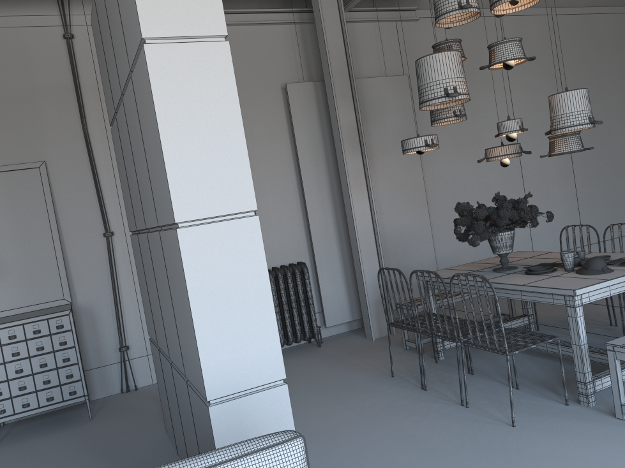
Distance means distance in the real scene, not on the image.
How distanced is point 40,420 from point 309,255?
3.24 metres

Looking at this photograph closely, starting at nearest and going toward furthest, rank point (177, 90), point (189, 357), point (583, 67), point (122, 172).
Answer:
point (177, 90)
point (189, 357)
point (122, 172)
point (583, 67)

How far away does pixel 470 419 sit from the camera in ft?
12.5

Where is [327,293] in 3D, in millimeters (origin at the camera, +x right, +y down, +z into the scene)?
(171, 696, 6598)

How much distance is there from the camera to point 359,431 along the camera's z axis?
3.90 meters

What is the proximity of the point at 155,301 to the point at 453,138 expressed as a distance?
5155 mm

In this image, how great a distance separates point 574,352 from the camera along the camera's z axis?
3.72 metres

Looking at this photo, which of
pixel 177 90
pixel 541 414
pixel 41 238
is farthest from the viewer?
pixel 41 238

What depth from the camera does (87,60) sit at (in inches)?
227

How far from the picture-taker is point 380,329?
6353mm

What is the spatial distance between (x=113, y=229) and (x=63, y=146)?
95cm

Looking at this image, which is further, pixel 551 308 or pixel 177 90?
pixel 551 308

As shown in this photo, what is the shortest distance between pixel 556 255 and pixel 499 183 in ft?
9.71

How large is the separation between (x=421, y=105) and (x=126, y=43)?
250 centimetres

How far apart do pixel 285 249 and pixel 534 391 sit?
3.29 m

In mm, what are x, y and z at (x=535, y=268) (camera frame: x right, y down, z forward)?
(1758, 270, 4459)

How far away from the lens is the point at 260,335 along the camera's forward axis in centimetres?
267

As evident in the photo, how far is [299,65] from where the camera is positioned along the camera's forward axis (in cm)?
669

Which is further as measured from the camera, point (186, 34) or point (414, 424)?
point (414, 424)

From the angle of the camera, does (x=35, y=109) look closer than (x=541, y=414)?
No

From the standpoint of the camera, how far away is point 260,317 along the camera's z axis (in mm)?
2667

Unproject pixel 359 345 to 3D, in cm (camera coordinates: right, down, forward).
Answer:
(51, 122, 613)

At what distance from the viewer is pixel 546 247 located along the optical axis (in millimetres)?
8182
